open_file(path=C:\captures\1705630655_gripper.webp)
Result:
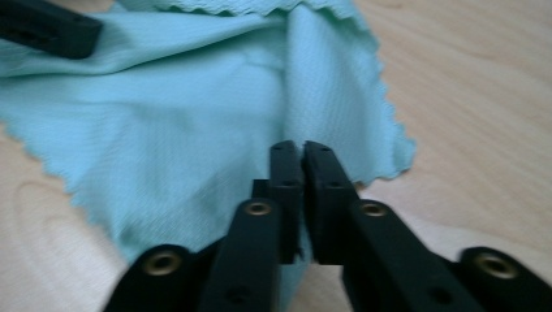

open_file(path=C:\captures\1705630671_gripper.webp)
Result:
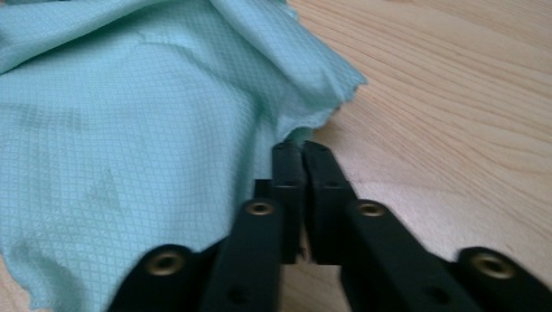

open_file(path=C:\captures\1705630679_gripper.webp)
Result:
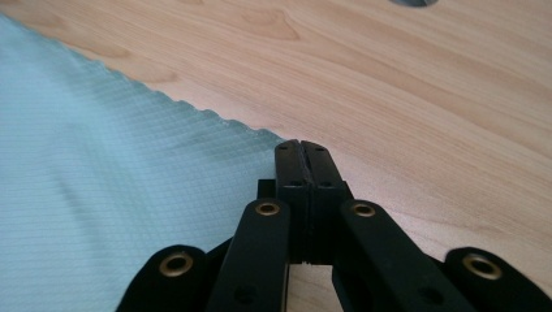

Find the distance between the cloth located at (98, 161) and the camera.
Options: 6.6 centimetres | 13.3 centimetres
13.3 centimetres
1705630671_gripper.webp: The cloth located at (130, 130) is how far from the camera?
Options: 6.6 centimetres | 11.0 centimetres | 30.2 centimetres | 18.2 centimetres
11.0 centimetres
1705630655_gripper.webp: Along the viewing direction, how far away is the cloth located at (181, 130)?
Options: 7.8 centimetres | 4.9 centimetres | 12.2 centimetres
12.2 centimetres
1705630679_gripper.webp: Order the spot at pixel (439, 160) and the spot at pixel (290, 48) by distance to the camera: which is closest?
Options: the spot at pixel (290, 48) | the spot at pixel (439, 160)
the spot at pixel (439, 160)
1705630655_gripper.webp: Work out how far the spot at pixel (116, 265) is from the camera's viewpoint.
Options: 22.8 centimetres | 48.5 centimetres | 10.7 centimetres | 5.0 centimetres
10.7 centimetres
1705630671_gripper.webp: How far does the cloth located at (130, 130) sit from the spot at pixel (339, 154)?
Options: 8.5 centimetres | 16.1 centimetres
8.5 centimetres
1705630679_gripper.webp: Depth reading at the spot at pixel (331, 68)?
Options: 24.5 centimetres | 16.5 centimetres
16.5 centimetres
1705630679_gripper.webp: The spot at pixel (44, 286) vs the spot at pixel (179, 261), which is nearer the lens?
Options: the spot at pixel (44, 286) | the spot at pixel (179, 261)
the spot at pixel (179, 261)
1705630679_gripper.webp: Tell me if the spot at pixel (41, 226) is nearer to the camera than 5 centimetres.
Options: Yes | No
No
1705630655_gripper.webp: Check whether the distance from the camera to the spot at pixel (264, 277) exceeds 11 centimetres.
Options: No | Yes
No
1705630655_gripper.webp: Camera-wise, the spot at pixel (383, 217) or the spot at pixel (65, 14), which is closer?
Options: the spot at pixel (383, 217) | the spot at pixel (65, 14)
the spot at pixel (383, 217)
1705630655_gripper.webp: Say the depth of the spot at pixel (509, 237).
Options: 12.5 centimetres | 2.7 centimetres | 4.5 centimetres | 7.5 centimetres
12.5 centimetres
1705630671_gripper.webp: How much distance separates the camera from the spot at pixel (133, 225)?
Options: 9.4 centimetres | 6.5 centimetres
9.4 centimetres
